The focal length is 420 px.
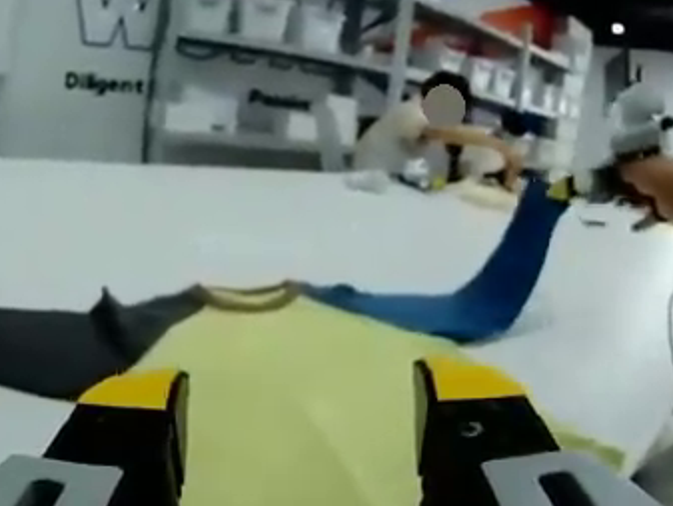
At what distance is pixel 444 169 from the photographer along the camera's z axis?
170.9 cm

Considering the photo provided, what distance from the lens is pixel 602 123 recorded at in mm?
4751

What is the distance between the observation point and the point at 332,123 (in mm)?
2007

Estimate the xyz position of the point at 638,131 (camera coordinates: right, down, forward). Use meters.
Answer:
(0.332, -0.112, 0.363)

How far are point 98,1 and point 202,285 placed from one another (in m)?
2.481

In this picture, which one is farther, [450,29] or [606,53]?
[606,53]

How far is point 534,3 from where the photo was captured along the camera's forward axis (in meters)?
4.133

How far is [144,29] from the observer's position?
7.222 ft

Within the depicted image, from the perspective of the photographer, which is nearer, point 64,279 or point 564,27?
point 64,279

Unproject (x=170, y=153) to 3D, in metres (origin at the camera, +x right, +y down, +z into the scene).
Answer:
(-1.062, -0.617, 2.520)

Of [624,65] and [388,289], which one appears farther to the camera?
[624,65]

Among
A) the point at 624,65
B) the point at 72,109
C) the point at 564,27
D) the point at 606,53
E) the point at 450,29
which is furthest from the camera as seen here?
the point at 606,53

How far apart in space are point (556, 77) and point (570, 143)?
835 mm

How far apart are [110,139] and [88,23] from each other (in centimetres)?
76.9

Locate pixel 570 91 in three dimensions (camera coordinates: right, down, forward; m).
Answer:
(2.920, -1.822, 4.367)

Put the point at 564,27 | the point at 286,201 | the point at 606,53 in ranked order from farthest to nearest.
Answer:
the point at 606,53 > the point at 564,27 > the point at 286,201

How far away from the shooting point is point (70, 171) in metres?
0.857

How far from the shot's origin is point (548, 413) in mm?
358

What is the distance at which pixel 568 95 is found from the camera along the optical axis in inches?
167.10

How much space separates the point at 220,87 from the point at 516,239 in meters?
2.583

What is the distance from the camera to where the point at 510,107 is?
11.627ft

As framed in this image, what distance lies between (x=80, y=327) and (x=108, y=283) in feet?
0.354

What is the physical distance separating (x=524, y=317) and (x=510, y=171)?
111.9 centimetres
